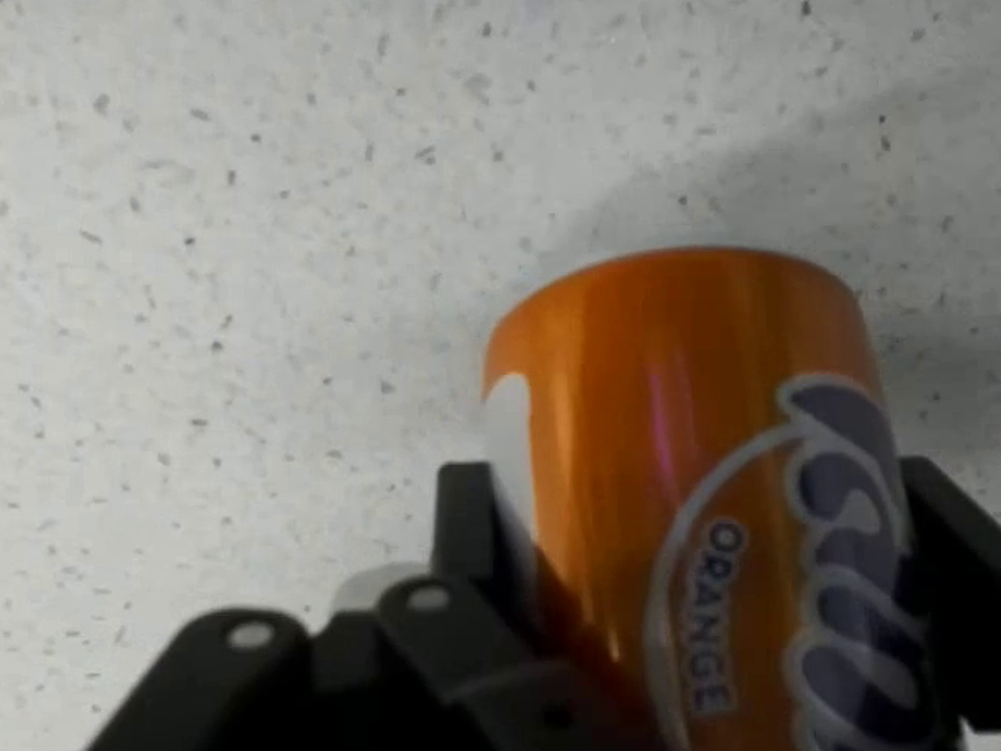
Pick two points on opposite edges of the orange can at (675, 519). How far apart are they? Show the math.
Real size ≈ 4.9 cm
Endpoints: (514, 538), (905, 493)
Size in pixels = √((905 - 514)² + (538 - 493)²) = 394 px
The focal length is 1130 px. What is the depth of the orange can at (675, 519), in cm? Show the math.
Distance from the camera = focal length · real size / size in pixels = 1130 · 4.9 / 394 = 14.1 cm
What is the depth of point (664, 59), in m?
0.182
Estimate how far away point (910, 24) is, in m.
0.179
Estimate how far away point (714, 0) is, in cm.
17.6
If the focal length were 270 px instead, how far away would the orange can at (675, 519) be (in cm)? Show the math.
Distance from the camera = focal length · real size / size in pixels = 270 · 4.9 / 394 = 3.4 cm
